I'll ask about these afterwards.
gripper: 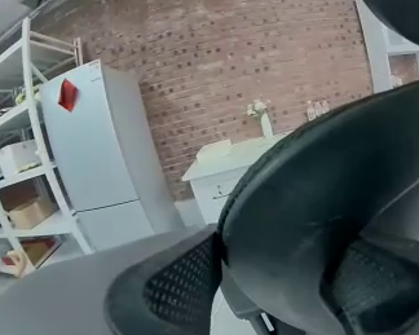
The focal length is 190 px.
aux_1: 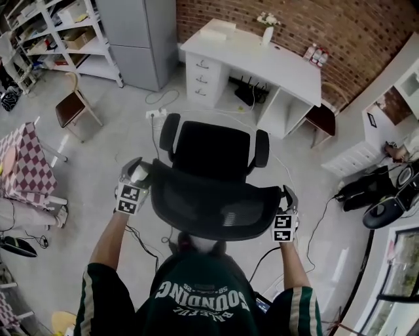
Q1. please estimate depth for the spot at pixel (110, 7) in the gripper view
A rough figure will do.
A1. 1.5m

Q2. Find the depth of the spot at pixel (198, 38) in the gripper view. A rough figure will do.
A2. 1.5m

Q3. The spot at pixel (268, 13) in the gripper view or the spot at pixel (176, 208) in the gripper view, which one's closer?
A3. the spot at pixel (268, 13) in the gripper view

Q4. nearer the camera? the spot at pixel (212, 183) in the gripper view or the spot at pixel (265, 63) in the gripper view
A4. the spot at pixel (212, 183) in the gripper view

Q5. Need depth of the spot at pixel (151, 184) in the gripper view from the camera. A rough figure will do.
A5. 1.6m

